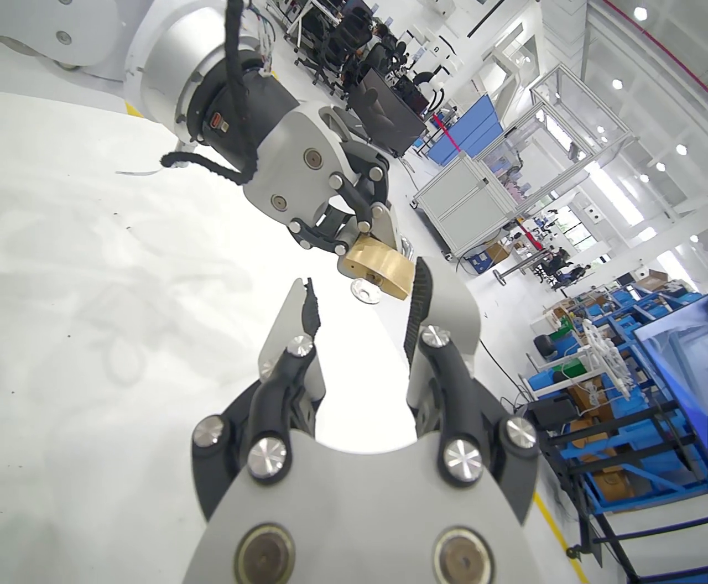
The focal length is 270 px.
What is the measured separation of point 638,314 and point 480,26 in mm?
6550

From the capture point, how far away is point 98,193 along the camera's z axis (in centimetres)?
29.8

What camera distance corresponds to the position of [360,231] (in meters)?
0.17

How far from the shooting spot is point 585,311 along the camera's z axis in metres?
5.34

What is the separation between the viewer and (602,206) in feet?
17.49

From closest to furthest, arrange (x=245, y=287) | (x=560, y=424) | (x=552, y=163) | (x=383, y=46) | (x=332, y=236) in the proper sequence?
1. (x=332, y=236)
2. (x=245, y=287)
3. (x=560, y=424)
4. (x=552, y=163)
5. (x=383, y=46)

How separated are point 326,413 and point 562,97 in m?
3.83

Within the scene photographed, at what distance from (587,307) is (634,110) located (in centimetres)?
402.3

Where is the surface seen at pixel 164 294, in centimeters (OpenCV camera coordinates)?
(-22.5, 1.6, 29.2)

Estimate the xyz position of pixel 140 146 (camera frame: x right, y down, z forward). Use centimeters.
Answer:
(-33.5, -20.4, 37.3)

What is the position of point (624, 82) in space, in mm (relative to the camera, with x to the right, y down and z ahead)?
(5131, -3859, 4584)

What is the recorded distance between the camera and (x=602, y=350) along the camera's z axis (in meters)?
2.29

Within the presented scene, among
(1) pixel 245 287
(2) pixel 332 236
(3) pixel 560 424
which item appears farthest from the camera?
(3) pixel 560 424

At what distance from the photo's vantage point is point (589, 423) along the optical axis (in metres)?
2.12

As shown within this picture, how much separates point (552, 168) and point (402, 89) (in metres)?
2.56

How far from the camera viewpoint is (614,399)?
7.187ft

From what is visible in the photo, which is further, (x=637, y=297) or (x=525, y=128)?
(x=637, y=297)

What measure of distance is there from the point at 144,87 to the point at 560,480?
279.6cm

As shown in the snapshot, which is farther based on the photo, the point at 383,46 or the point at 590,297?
the point at 590,297

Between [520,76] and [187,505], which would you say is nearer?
[187,505]

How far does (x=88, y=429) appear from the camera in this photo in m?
0.19

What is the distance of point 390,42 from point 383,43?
116mm

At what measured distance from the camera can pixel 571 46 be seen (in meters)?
5.08
